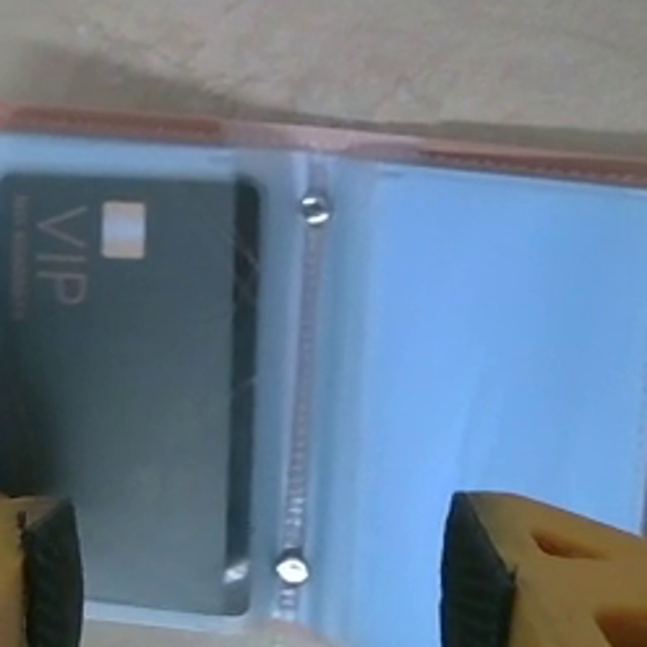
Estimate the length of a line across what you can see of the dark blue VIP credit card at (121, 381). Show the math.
True span ≈ 8.6 cm
Edge pixels: (115, 600), (128, 178)
Span in the image = √((128 - 115)² + (600 - 178)²) = 422 px
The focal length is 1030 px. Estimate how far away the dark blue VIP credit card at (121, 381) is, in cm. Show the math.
Distance = focal length × true span / span in the image = 1030 × 8.6 / 422 = 21.0 cm
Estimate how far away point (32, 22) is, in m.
0.24
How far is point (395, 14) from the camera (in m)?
0.20
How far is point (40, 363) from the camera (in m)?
0.21
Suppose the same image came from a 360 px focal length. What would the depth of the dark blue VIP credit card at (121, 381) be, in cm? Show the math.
Distance = focal length × true span / span in the image = 360 × 8.6 / 422 = 7.3 cm
